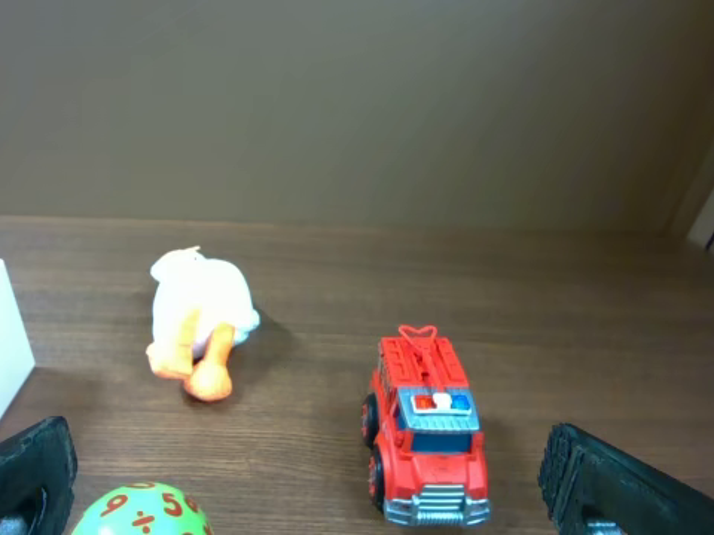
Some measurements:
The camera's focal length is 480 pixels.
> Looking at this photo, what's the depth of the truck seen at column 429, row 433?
about 0.247 m
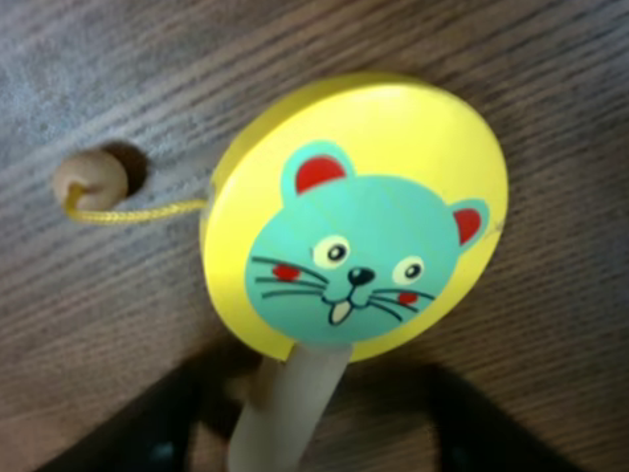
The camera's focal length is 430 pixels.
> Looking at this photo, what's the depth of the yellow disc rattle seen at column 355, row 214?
about 0.063 m
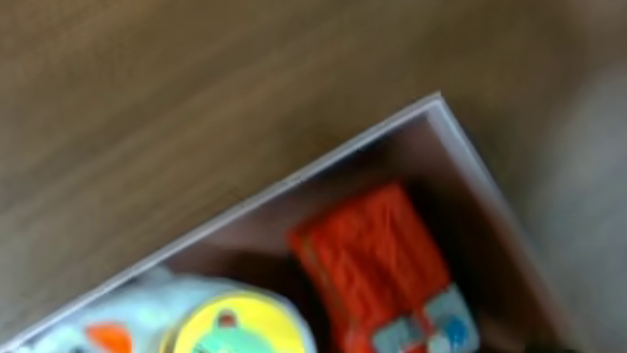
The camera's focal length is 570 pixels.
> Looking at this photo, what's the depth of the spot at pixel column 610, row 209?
about 0.332 m
